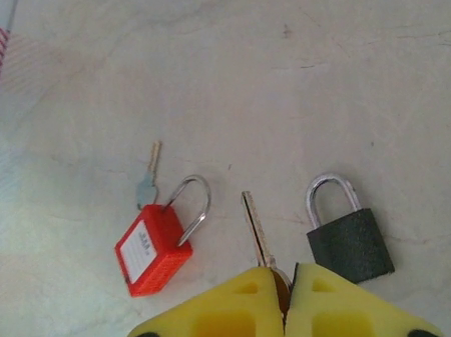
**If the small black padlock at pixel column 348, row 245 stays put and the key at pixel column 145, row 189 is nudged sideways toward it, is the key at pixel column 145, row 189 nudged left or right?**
right

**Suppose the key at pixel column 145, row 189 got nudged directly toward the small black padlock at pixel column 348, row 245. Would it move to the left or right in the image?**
right

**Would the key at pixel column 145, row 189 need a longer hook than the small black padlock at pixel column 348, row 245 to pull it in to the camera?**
yes

